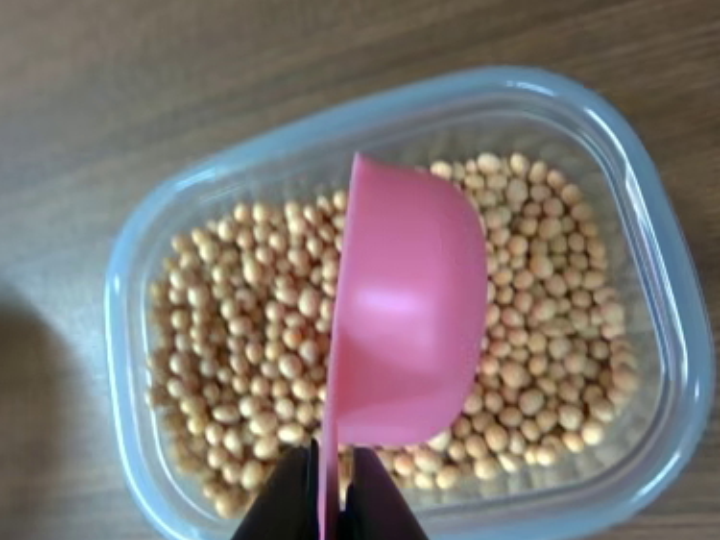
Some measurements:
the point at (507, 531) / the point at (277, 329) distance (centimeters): 8.8
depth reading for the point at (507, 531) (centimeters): 15.0
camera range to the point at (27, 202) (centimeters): 30.5
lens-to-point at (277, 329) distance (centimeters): 19.7
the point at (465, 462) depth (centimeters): 18.0
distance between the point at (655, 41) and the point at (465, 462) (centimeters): 15.8
